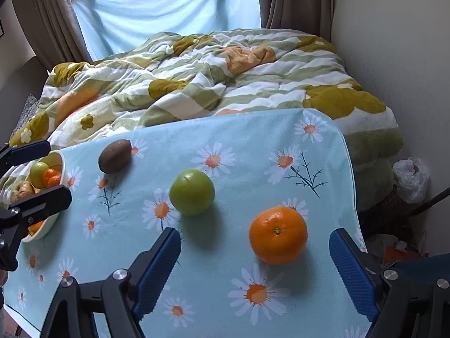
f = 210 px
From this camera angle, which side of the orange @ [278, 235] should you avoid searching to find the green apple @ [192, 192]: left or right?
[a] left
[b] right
b
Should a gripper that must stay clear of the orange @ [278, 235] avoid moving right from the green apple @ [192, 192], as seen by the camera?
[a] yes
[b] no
a
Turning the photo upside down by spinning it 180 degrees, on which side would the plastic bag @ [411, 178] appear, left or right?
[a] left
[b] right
a
